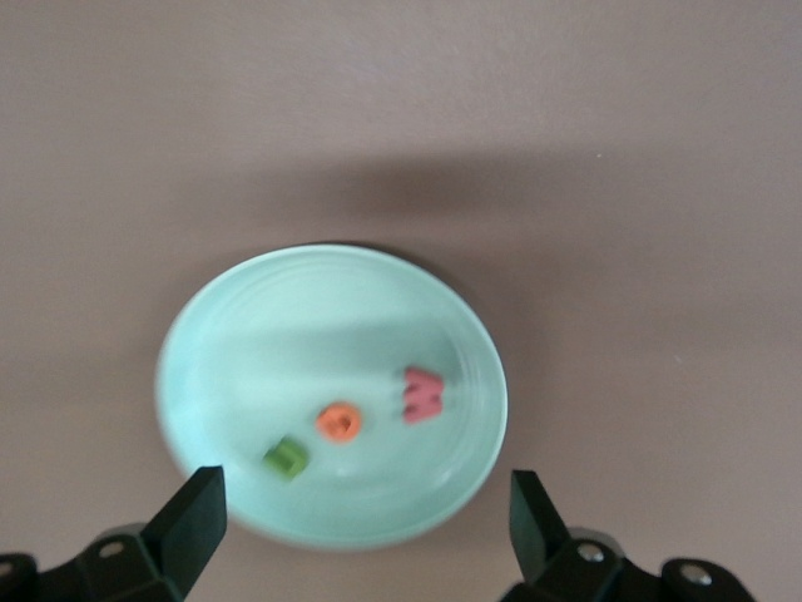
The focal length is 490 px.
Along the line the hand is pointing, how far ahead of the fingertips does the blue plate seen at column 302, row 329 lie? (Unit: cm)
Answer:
12.6
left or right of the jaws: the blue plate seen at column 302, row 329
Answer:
left
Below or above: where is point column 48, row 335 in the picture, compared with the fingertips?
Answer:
above
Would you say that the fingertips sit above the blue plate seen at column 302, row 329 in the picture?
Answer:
no
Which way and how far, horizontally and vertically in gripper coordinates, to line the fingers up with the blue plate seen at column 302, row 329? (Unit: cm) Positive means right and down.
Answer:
[-4.8, -3.0]
